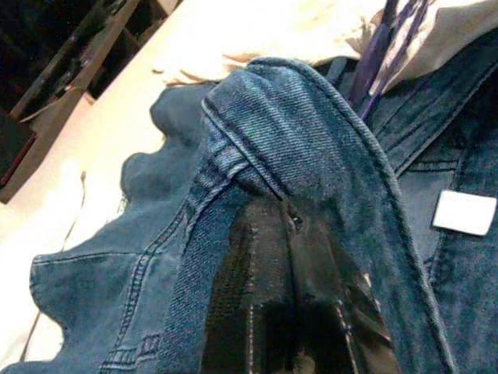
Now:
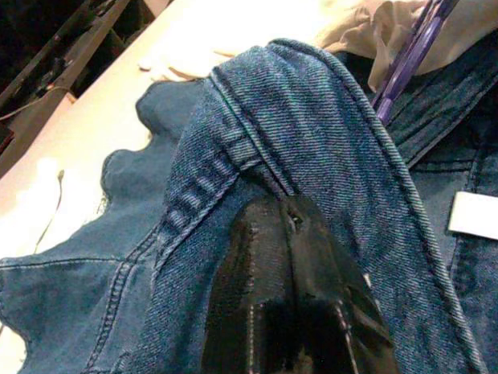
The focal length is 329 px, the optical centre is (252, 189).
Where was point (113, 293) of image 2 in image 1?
[134, 282]
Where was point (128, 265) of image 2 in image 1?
[146, 257]
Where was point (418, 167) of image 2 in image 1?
[410, 168]
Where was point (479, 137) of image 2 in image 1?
[465, 139]
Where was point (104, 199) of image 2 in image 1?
[123, 200]
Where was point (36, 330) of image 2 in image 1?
[70, 317]
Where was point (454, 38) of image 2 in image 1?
[440, 46]
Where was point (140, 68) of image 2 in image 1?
[153, 70]
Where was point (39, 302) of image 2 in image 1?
[71, 292]
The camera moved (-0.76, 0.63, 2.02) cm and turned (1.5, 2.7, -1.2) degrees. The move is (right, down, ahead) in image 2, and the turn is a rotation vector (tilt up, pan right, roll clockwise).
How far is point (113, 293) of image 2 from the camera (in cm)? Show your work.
Same point in image 1: (134, 282)
Lens distortion: small
Corrected for the turn = (134, 282) rotated by (-1.5, -2.7, 1.2) degrees = (113, 290)
Disparity in y = 290 − 293 = -3 px, too small to triangulate
Depth ≈ 20.7 cm
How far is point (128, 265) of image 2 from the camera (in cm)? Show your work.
Same point in image 1: (146, 257)
Lens distortion: small
Corrected for the turn = (146, 257) rotated by (-1.5, -2.7, 1.2) degrees = (126, 265)
Disparity in x = 126 − 128 = -2 px, too small to triangulate
Depth ≈ 21.6 cm
